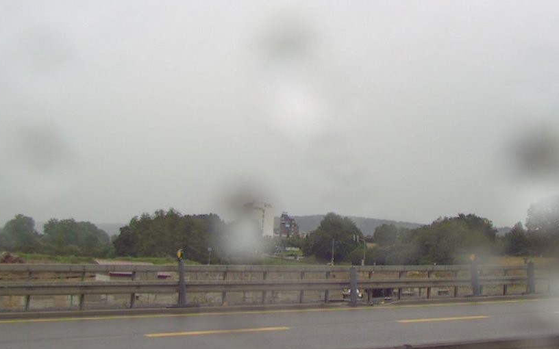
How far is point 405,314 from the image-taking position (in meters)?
15.2

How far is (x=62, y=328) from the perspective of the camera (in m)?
11.8

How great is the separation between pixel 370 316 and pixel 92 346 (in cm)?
664

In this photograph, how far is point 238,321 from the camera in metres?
13.4

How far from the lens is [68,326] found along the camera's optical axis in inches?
469

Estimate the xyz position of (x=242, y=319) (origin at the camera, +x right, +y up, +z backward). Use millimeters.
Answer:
(-759, -2849, -13579)

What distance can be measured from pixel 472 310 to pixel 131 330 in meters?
8.85

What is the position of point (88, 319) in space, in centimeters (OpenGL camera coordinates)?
(-388, -283, -1353)

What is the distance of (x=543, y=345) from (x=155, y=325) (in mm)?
7383

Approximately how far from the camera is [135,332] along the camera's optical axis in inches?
446

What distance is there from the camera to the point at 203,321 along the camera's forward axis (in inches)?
511

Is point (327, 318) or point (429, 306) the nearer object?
point (327, 318)

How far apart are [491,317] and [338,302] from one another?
5.01 m

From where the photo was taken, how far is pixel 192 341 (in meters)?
10.3

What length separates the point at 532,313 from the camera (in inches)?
611

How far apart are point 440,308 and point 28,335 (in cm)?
1039

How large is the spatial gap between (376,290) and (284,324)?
10823 mm

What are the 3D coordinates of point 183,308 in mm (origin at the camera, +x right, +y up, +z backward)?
(-2389, -3216, -16557)

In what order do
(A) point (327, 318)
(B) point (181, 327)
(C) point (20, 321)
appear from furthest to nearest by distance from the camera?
(A) point (327, 318) > (C) point (20, 321) > (B) point (181, 327)

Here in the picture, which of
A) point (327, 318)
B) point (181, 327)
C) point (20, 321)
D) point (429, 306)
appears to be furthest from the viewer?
point (429, 306)

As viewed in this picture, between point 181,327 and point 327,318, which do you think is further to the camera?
point 327,318

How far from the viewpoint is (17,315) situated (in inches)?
556
